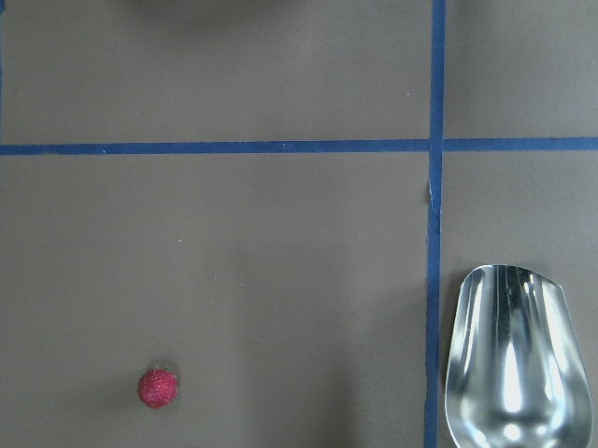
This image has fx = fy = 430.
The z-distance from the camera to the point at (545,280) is 33 centimeters.
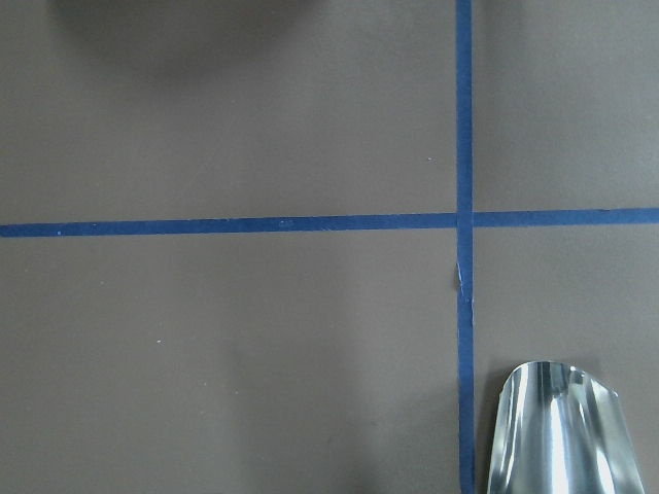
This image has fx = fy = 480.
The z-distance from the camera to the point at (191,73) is 33 centimeters.
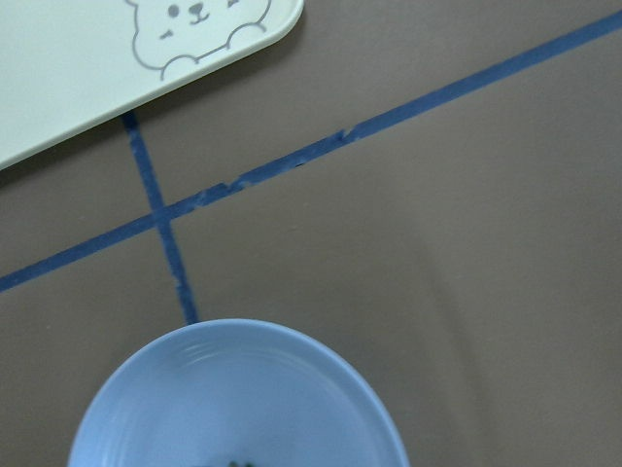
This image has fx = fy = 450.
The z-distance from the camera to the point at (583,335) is 25 centimeters.
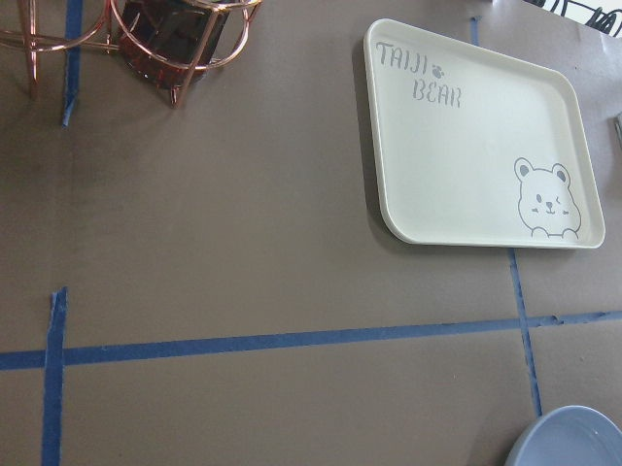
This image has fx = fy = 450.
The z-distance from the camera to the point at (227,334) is 31 centimeters.
